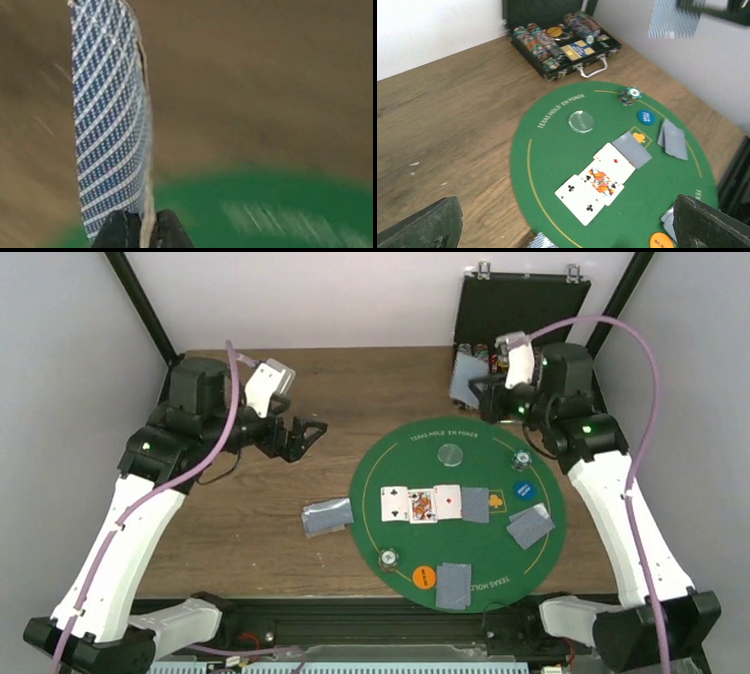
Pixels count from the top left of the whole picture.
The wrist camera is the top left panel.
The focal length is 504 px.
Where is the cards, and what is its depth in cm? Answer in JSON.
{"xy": [108, 98], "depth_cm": 9.2}
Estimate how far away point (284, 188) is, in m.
0.43
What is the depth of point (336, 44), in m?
0.50
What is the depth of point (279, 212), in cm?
41.7
